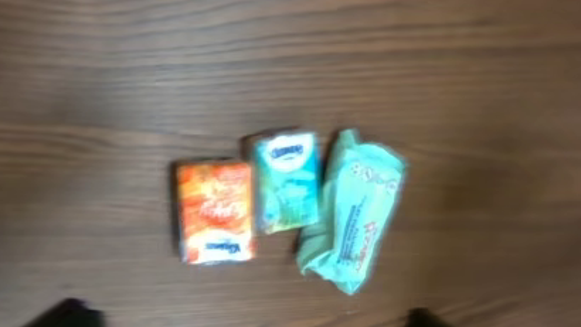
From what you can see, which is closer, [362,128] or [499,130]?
[362,128]

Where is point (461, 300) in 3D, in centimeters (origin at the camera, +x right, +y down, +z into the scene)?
(17.6, 14.3, 49.3)

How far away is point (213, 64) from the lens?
335 millimetres

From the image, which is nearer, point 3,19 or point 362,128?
point 3,19

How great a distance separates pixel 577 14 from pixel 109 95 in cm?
46.5

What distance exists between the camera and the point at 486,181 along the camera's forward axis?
0.48 meters

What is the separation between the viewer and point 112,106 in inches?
12.19

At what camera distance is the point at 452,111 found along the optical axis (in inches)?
17.41

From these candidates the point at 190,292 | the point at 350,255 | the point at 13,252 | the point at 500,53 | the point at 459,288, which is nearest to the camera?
the point at 13,252

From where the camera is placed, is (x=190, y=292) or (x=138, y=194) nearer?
(x=138, y=194)

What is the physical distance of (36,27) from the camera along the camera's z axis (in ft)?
0.92

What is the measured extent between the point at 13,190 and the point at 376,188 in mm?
273

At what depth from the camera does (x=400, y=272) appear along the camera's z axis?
45.0cm

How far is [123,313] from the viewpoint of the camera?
0.34 meters

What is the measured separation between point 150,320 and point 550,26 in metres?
0.47

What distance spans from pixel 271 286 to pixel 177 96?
17.8 centimetres

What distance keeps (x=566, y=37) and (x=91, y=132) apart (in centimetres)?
46.7

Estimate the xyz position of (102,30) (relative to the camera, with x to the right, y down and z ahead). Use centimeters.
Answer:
(-12.6, -8.9, 29.8)

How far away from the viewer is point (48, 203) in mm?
302

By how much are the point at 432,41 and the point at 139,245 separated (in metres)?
0.30

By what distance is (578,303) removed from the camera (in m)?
0.58

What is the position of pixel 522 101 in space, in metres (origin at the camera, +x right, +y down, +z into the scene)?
(0.230, -0.062, 0.480)

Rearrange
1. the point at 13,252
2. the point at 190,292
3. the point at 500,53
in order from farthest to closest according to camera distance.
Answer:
the point at 500,53, the point at 190,292, the point at 13,252
